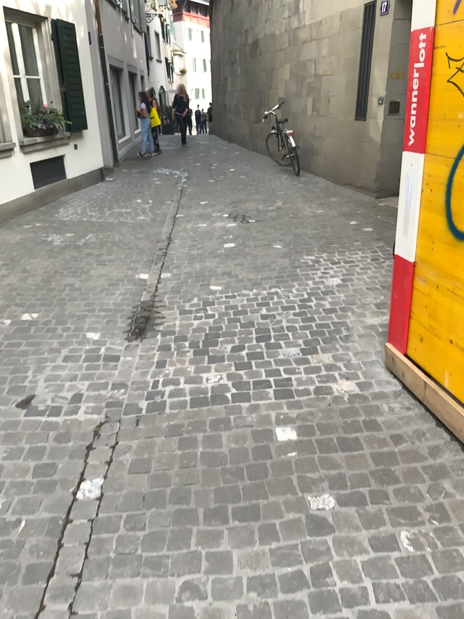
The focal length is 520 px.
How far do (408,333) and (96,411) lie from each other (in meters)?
1.62

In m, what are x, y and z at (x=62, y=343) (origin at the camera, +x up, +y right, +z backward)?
(-0.26, -1.07, -3.30)

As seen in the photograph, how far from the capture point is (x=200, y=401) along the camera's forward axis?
2.65m

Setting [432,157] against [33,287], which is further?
[33,287]

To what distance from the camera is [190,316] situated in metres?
3.61

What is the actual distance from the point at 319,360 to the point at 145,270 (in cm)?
210

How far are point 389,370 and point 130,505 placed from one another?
1498 mm

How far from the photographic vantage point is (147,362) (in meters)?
3.06

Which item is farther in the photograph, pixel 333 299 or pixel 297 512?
pixel 333 299

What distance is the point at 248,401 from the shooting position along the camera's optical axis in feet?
8.59

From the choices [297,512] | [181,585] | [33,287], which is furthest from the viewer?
[33,287]

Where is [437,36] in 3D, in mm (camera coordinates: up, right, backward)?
(1047, 812, -2043)

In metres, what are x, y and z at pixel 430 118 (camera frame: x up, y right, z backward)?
(0.77, 0.84, -2.18)

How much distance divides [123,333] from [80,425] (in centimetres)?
99

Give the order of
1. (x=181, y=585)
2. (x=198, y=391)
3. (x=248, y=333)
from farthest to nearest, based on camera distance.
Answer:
(x=248, y=333) → (x=198, y=391) → (x=181, y=585)

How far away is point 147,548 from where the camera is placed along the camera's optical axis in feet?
5.99

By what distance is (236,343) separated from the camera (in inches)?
126

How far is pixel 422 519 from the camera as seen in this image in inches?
73.0

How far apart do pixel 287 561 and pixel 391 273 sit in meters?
1.43

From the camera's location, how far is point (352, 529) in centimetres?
183

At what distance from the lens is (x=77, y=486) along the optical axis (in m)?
2.14

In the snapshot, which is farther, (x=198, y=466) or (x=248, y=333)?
(x=248, y=333)

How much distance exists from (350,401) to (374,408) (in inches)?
4.8
